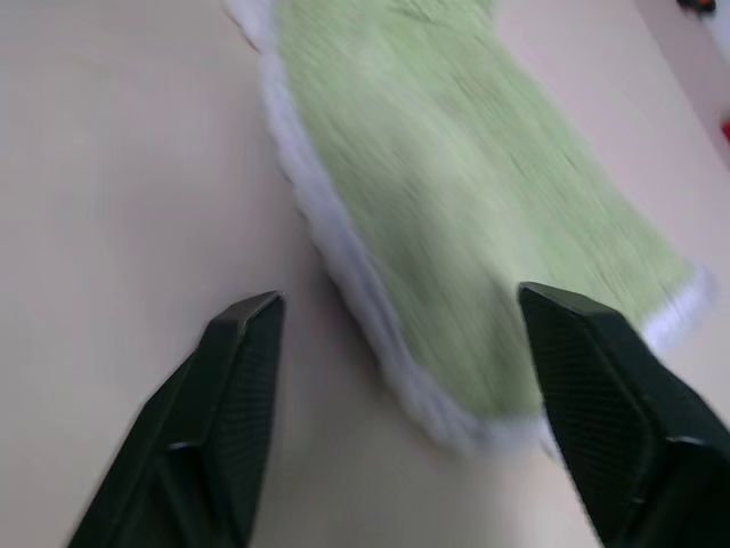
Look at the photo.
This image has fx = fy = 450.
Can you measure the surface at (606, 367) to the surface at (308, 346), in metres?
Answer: About 0.058 m, straight-line.
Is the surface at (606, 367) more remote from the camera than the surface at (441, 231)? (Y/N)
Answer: N.
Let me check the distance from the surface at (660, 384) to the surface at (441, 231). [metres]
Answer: Best guess: 0.060 m.
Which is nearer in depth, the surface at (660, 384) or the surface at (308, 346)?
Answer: Going with the surface at (660, 384).
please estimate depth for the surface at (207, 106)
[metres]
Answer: I'd say 0.110 m.
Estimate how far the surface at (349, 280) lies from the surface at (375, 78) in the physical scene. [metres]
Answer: That's roughly 0.062 m.
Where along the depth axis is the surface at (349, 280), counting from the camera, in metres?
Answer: Estimated at 0.104 m.
